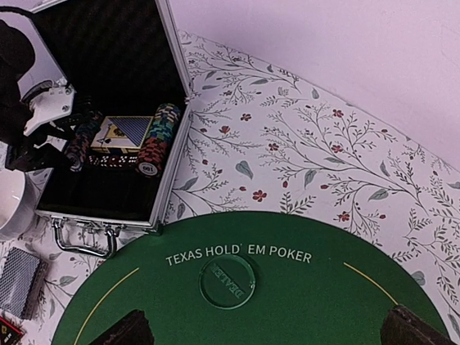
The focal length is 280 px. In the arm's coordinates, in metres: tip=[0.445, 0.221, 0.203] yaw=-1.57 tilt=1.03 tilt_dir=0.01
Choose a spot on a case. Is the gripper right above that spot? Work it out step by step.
Case: at (111, 39)
Going straight down, the gripper lands at: (268, 342)
Offset right in the picture ≈ -0.201 m
Offset up in the picture ≈ 0.324 m
Picture right, in the arm's axes = (cos(yaw), sin(yaw)) = (cos(-1.57), sin(-1.57)) = (0.001, -1.000)
Picture up, in the arm's axes = (-sin(yaw), cos(yaw)) = (1.000, 0.001)
Move = offset right · picture right + offset up · picture up = -0.201 · (0.001, -1.000) + 0.324 · (1.000, 0.001) = (0.324, 0.201) m
New position = tip + move = (0.445, 0.221) + (0.324, 0.201) = (0.769, 0.422) m
Distance to move = √(0.324² + 0.201²) = 0.381 m
Lined up (within 0.02 m)? 0.381 ≥ 0.02, so no
